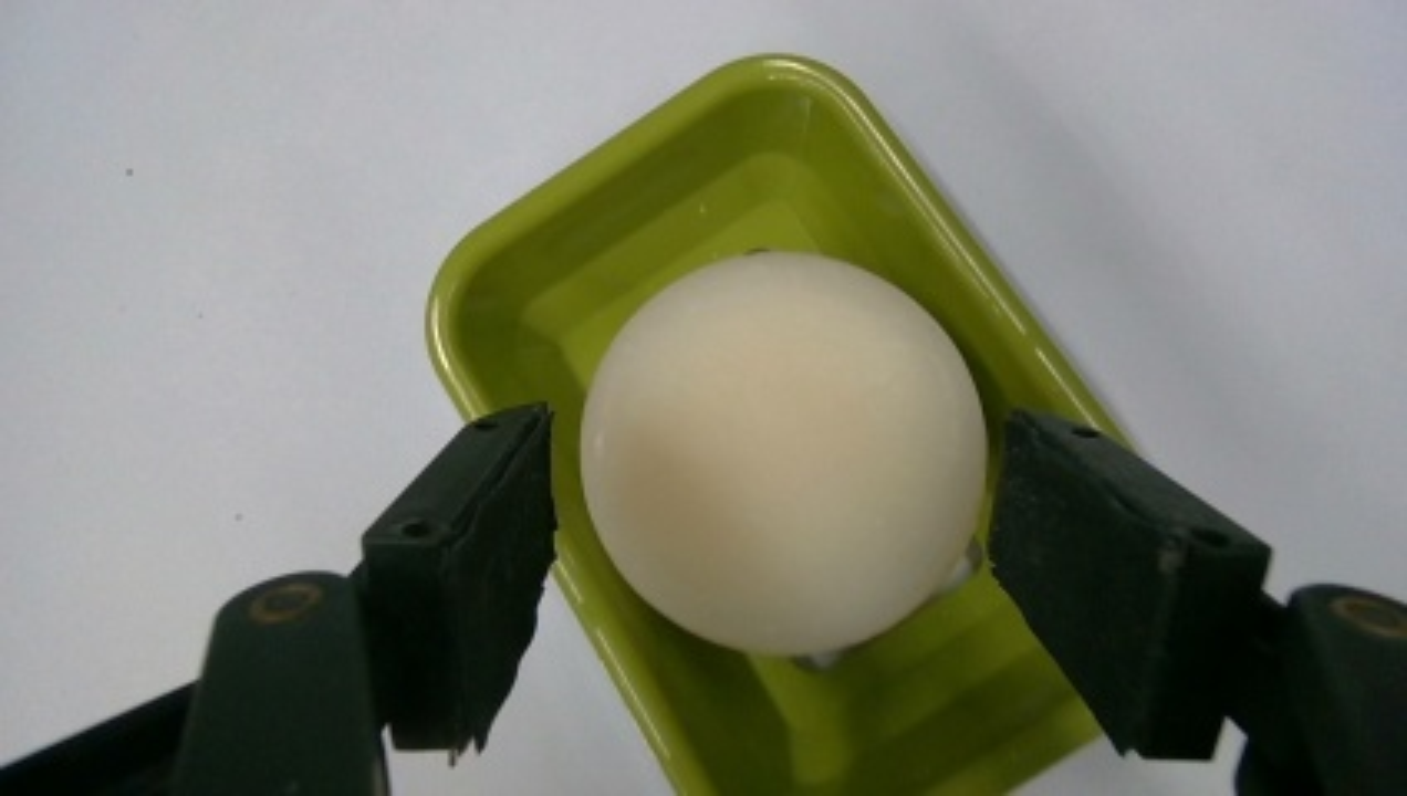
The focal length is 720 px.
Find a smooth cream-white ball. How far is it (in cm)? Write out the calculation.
Location: (784, 436)
Endpoints: (783, 253), (783, 655)
Span in pixels = 655 − 253 = 402 px
True span ≈ 6.2 cm
Distance = focal length × true span ÷ span in pixels = 720 × 6.2 ÷ 402 = 11.1 cm
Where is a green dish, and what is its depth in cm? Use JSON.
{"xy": [764, 164], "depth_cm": 14.7}
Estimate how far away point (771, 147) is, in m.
0.144
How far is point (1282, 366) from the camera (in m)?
0.146
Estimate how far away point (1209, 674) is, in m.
0.065
